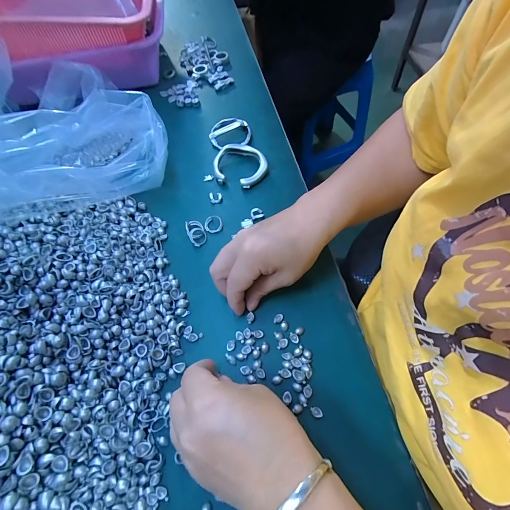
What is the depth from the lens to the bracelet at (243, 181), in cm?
39.0
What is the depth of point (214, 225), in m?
0.354
